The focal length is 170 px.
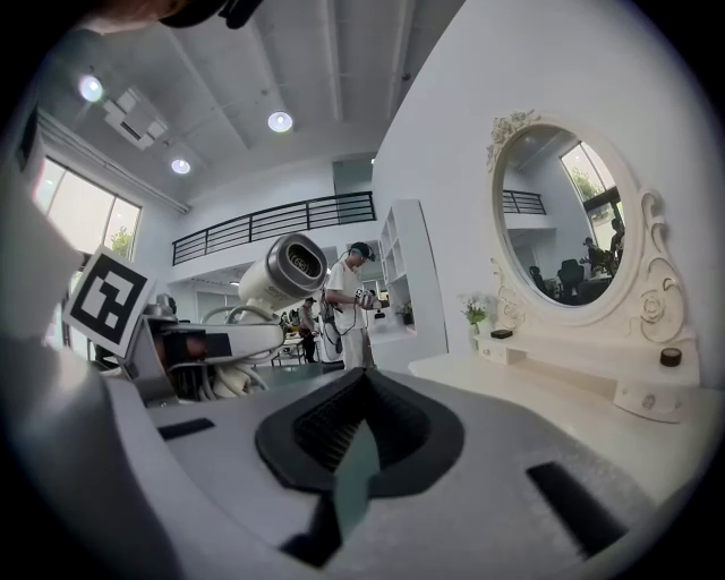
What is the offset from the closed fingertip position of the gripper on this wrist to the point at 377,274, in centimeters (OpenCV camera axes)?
(35.3, -30.9, 418.5)

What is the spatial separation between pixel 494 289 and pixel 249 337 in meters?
0.866

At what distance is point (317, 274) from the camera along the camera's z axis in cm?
17.7

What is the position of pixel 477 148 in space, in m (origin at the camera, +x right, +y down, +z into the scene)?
(0.503, -0.604, 0.552)

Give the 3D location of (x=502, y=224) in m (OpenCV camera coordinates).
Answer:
(0.561, -0.243, 0.559)

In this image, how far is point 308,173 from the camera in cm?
382.5

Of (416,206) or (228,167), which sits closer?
(416,206)

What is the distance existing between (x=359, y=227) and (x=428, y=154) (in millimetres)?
2603

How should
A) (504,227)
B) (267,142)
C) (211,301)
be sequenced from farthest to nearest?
(211,301) → (267,142) → (504,227)

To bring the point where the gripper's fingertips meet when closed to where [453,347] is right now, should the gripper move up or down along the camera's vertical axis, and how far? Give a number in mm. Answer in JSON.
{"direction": "down", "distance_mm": 404}

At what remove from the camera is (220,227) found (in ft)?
11.753

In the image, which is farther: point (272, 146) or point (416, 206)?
point (272, 146)

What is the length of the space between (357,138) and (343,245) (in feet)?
9.656

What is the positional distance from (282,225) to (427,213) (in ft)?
11.270

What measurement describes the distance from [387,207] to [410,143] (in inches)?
49.05

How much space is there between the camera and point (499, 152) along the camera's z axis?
43.0cm

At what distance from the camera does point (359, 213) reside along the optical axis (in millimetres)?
3631

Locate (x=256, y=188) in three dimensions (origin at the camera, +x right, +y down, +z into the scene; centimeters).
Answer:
(-284.5, -254.7, 372.0)

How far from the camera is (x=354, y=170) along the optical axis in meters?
4.030

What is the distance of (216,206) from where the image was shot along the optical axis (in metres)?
3.665

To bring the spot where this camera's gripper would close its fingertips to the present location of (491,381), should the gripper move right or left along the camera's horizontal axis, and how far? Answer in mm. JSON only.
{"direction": "right", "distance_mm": 401}

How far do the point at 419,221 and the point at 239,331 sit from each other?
1.463 m

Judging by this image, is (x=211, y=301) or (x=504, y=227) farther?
(x=211, y=301)

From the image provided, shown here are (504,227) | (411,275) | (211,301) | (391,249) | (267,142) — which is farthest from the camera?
(211,301)

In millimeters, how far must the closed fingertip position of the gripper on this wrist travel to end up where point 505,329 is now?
781

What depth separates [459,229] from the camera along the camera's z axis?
0.880 meters

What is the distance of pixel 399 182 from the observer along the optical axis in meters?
1.757
